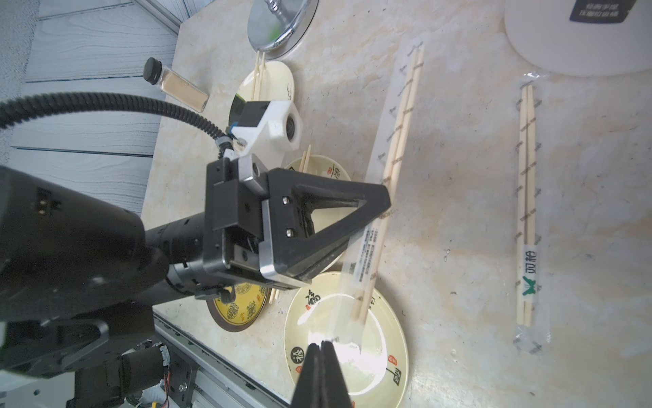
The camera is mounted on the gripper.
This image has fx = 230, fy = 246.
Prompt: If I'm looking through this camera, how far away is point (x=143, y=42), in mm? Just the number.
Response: 596

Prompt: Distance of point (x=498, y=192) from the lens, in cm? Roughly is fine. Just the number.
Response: 20

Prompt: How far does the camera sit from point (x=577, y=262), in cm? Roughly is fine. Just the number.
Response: 17

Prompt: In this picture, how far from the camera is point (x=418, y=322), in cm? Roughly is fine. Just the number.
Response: 22

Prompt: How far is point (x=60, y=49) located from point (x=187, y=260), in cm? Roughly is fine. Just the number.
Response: 68

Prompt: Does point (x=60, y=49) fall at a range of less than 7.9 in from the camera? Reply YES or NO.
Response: NO

